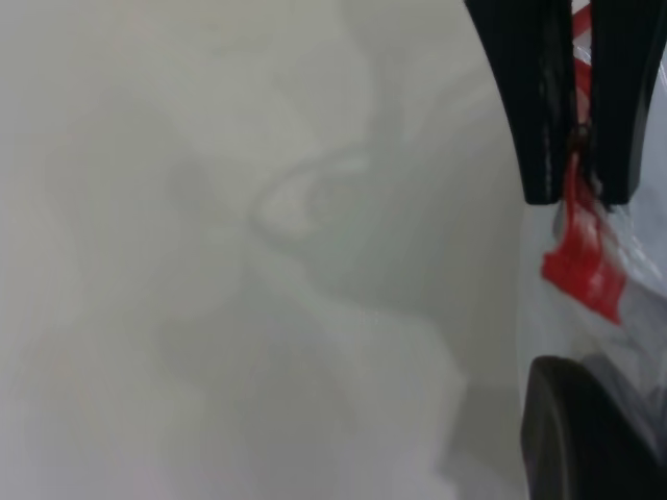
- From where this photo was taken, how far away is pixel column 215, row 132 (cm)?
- 35.4 centimeters.
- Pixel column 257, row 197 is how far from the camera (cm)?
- 33.2 centimeters.
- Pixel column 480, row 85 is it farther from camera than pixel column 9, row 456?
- Yes.
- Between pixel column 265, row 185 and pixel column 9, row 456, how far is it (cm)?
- 17.4 centimeters.
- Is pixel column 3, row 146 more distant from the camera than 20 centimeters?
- Yes.
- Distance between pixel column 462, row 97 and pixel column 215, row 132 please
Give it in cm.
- 13.5 centimeters.
